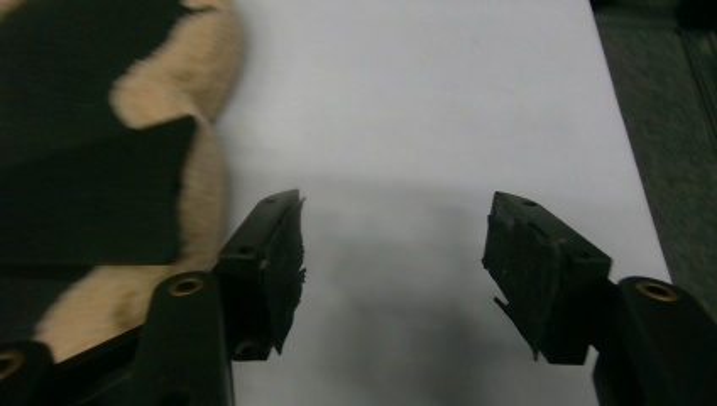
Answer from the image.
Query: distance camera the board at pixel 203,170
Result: Roughly 129 millimetres
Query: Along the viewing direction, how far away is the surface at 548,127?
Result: Roughly 154 millimetres
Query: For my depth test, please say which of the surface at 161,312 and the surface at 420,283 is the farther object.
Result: The surface at 420,283
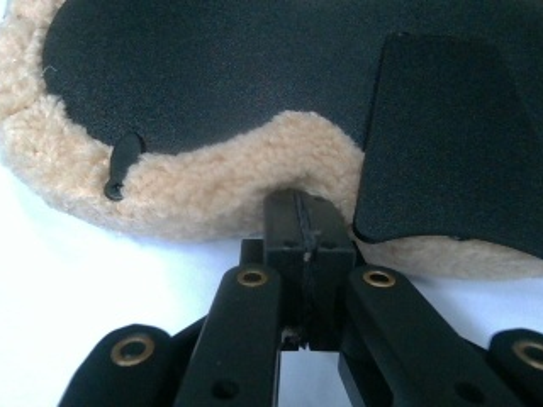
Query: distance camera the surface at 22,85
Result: Roughly 102 millimetres
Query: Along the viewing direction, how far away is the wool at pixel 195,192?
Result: Roughly 95 millimetres
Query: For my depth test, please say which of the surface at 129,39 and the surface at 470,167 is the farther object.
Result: The surface at 129,39
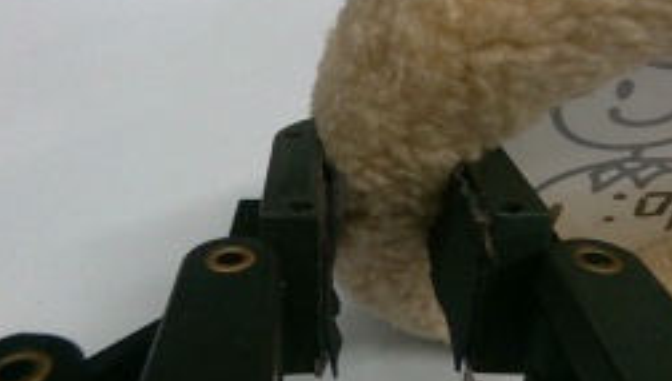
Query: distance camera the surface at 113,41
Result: Roughly 228 millimetres
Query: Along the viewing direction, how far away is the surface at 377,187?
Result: Roughly 96 millimetres
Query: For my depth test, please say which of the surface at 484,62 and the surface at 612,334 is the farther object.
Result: The surface at 484,62
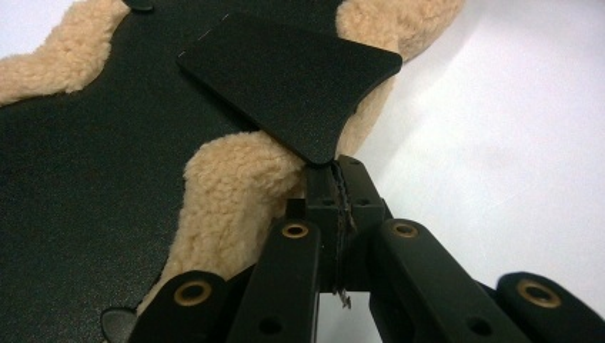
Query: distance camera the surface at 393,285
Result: Roughly 64 millimetres
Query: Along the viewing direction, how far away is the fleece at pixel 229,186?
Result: Roughly 89 millimetres
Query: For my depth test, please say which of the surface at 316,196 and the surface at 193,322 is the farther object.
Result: The surface at 316,196
